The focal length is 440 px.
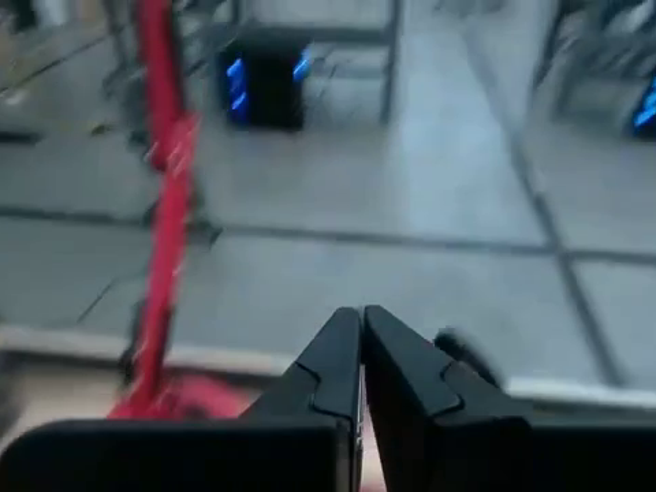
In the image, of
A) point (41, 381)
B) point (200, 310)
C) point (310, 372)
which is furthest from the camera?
point (200, 310)

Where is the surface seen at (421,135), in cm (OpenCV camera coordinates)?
(58.0, -68.4, 276.8)

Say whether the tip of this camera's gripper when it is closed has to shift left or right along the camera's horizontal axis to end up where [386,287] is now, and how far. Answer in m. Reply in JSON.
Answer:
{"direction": "right", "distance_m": 0.217}

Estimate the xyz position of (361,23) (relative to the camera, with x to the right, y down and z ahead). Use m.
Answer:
(0.212, -1.422, 2.834)

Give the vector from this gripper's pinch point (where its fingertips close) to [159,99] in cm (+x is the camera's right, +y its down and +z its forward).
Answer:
(-12.6, -12.0, 19.6)

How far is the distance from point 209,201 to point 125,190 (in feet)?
1.51

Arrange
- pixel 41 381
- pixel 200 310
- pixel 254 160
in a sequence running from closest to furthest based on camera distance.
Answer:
pixel 41 381 < pixel 200 310 < pixel 254 160

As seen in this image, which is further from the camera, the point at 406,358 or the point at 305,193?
the point at 305,193

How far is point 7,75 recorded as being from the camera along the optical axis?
307.0cm

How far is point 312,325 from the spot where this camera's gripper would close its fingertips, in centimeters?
150.9

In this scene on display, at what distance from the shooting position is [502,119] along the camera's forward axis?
2.96 m

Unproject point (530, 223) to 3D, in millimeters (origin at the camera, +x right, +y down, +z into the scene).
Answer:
(951, -105, 2088)

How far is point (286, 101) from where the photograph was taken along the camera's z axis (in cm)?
264.2

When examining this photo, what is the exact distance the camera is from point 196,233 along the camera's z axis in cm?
200.2

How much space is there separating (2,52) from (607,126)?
4126 mm

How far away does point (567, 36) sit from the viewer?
3.06m

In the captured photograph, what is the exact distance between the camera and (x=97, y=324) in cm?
157.7

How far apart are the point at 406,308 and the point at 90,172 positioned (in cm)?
184.6

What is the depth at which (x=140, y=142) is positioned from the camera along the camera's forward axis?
1747 millimetres

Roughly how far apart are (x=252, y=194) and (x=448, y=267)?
1033 millimetres

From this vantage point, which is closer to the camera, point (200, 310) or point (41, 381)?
point (41, 381)

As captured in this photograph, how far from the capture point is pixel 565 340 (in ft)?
5.10

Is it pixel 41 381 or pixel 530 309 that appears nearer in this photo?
pixel 41 381

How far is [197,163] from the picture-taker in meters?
2.48

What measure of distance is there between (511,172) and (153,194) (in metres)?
1.91

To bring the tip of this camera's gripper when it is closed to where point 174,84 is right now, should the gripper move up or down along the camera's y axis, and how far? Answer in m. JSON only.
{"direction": "up", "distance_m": 0.131}

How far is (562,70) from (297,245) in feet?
7.51
